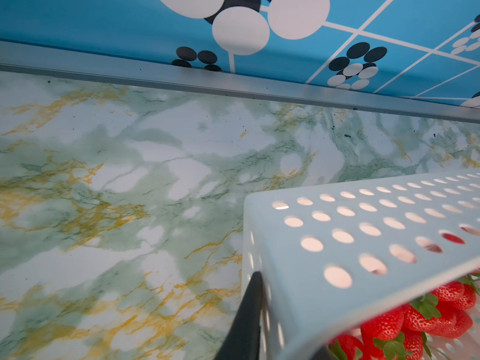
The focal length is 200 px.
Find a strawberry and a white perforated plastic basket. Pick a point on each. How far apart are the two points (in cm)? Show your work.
Strawberry: at (450, 291), depth ~ 19.6 cm
White perforated plastic basket: at (332, 276), depth ~ 7.2 cm
Difference in the image plane ~ 17.2 cm
Depth difference = 19.6 - 7.2 = 12.4 cm
Distance = sqrt(difference in the image plane**2 + depth difference**2) = sqrt(17.2**2 + 12.4**2) = 21.2 cm
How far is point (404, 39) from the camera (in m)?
0.218
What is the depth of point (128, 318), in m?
0.166
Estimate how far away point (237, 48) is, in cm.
20.5
